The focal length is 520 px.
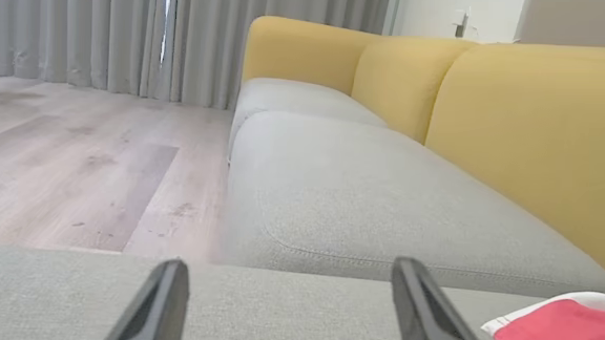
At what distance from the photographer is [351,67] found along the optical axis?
2.89 m

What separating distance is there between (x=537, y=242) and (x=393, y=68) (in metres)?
1.53

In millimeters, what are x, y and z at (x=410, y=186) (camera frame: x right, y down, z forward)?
(191, 30, 921)

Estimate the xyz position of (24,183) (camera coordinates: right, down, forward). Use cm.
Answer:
(-89.1, 4.1, 162.2)

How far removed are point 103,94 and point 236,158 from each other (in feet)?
8.17

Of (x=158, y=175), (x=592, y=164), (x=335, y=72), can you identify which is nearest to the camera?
(x=592, y=164)

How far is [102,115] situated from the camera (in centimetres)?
281.0

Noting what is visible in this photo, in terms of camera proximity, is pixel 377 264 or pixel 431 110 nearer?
pixel 377 264

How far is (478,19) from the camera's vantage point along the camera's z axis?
2.27 m

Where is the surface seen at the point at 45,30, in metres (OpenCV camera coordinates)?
(-1.729, -0.935, 3.522)

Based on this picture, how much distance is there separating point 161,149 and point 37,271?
2.02 metres

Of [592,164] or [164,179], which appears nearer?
[592,164]

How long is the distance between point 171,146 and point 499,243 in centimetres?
193.5

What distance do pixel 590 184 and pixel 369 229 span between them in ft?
1.57

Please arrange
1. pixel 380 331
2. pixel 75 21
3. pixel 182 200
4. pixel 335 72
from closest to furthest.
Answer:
pixel 380 331 → pixel 182 200 → pixel 335 72 → pixel 75 21

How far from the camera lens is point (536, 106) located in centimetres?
115.8

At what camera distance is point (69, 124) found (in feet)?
8.14

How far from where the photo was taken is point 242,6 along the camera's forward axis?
3.65m

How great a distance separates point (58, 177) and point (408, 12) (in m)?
2.31

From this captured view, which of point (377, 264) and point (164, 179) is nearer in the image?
point (377, 264)

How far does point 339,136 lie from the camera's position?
1293mm

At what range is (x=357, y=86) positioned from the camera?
9.013 ft

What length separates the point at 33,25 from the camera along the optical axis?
3505mm
